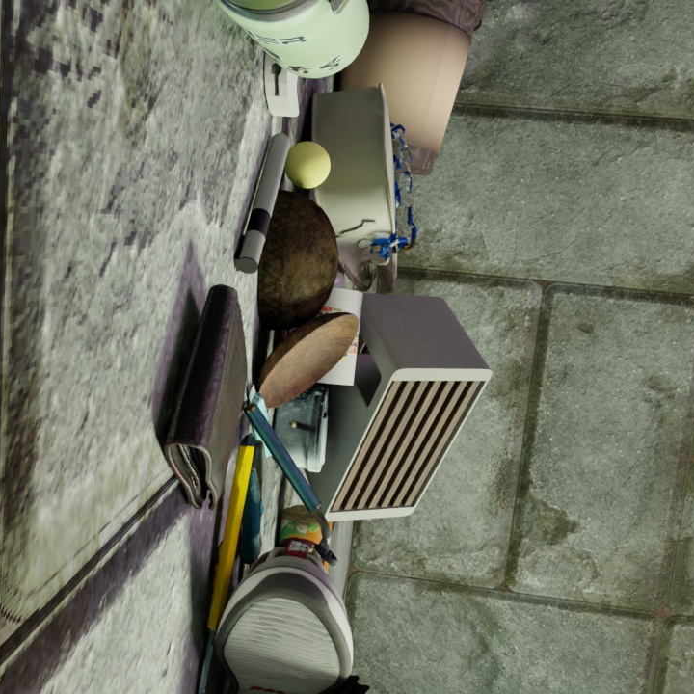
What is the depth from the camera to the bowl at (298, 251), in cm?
75.9
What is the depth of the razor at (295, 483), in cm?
70.8
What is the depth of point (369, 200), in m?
0.875
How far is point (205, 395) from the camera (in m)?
0.513
